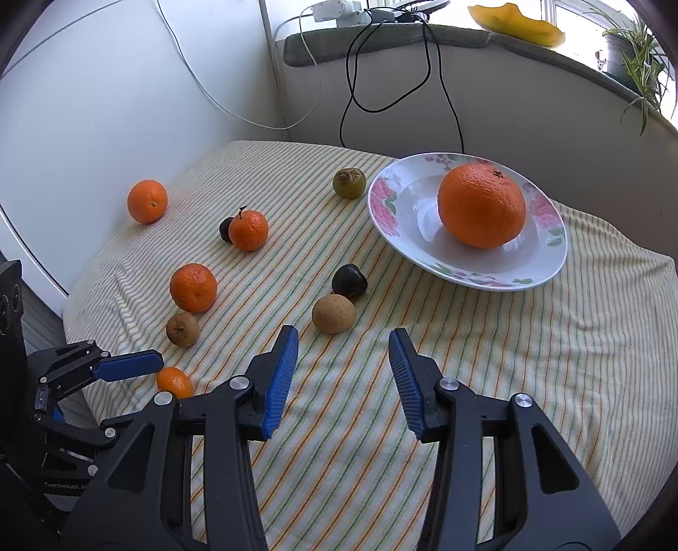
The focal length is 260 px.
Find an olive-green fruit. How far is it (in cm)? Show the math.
Position in the image: (349, 182)
Edge pixels: (349, 168), (349, 199)
Apparent span = 199 - 168 = 31 px
Physical span ≈ 3.1 cm
Depth = focal length * physical span / apparent span = 260 * 3.1 / 31 = 26.0 cm
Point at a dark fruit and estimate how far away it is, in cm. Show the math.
Position in the image: (349, 280)
Edge pixels: (334, 274), (366, 289)
Apparent span = sqrt((366 - 334)^2 + (289 - 274)^2) = 35 px
Physical span ≈ 2.5 cm
Depth = focal length * physical span / apparent span = 260 * 2.5 / 35 = 18.6 cm
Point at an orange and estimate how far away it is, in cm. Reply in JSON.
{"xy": [147, 201], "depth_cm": 27.2}
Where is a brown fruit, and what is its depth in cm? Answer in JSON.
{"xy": [182, 329], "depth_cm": 15.5}
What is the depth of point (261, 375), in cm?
8.1
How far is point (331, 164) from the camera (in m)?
0.312
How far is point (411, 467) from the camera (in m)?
0.104
